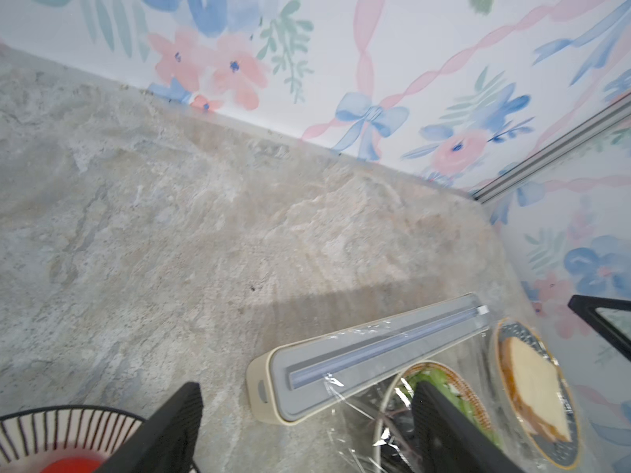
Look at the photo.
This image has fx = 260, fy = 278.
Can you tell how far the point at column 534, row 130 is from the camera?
About 24.1 in from the camera.

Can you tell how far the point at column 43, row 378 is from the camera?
About 7.0 in from the camera.

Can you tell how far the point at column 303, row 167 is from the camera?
About 16.5 in from the camera.

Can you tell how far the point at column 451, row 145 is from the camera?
About 23.2 in from the camera.

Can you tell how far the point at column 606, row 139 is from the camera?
About 24.2 in from the camera.

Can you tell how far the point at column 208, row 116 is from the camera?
About 14.9 in from the camera.

